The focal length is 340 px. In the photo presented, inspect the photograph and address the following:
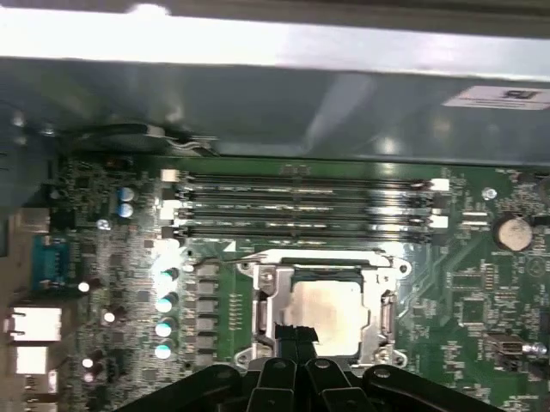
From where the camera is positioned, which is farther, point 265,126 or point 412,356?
point 412,356

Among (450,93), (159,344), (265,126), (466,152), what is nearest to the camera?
(450,93)

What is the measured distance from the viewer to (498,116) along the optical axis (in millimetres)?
111

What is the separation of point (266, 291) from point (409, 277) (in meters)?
0.087

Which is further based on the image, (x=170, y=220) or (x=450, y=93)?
(x=170, y=220)

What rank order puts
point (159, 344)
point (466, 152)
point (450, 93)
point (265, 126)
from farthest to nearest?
point (159, 344) → point (466, 152) → point (265, 126) → point (450, 93)

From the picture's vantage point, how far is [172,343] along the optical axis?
0.199 m

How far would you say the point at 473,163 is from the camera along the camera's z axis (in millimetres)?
204

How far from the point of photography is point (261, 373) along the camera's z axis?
108 mm

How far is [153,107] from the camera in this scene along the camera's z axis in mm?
122

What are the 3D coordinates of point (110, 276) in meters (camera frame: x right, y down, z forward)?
(-0.096, 0.039, 0.199)

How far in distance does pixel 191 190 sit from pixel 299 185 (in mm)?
63

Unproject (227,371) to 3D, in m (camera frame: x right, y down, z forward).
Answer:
(-0.015, 0.052, 0.110)

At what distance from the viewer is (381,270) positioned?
0.200 meters

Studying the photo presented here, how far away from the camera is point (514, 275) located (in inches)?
8.26

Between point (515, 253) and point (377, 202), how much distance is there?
9.4 cm

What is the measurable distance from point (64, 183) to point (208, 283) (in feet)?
0.335

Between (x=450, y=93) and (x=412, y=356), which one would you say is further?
(x=412, y=356)

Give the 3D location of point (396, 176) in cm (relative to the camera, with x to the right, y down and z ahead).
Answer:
(7.4, -2.1, 20.4)

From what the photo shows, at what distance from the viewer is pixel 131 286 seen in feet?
0.654

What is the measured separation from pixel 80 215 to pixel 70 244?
18 mm

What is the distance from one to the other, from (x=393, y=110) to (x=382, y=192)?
99 millimetres

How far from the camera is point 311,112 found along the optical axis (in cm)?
11.7
